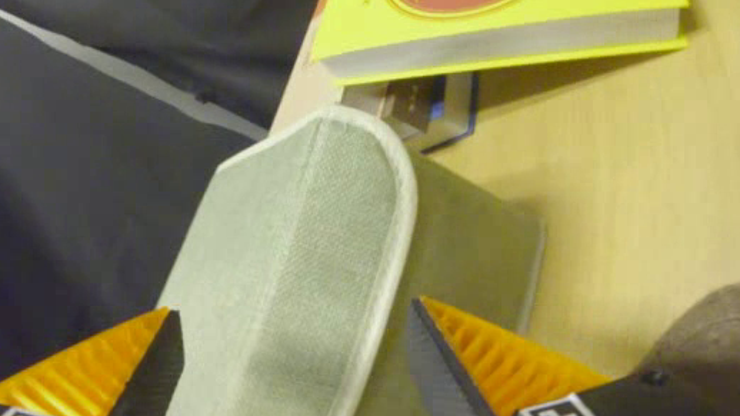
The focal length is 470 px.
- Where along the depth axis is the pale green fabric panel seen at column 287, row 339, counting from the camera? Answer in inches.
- 7.1 in
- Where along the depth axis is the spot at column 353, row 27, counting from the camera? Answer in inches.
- 12.9 in
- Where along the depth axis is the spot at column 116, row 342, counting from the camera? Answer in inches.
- 4.5 in
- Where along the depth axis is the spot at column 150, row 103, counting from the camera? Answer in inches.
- 37.2 in
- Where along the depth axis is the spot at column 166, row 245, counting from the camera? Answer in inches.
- 39.9 in
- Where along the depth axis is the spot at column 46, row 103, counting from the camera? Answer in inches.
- 33.9 in
